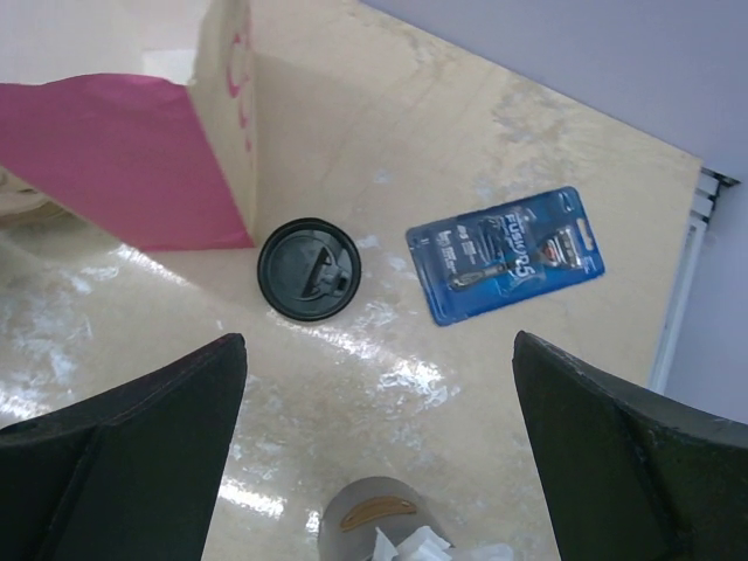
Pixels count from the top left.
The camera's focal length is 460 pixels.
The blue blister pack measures 101 mm across.
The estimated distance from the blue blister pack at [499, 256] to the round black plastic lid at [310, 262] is 193 mm.
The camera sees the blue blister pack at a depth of 471 mm.
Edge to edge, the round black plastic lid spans 91 mm.
